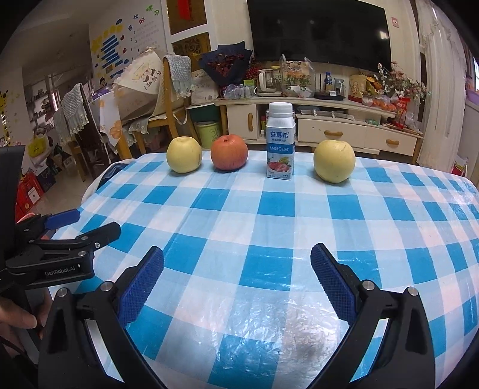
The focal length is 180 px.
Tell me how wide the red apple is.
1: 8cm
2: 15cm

1

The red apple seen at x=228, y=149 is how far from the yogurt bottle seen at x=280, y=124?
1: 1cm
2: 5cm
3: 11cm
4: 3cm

3

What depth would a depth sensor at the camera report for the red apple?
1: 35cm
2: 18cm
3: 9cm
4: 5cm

1

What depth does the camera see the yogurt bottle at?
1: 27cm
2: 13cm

1

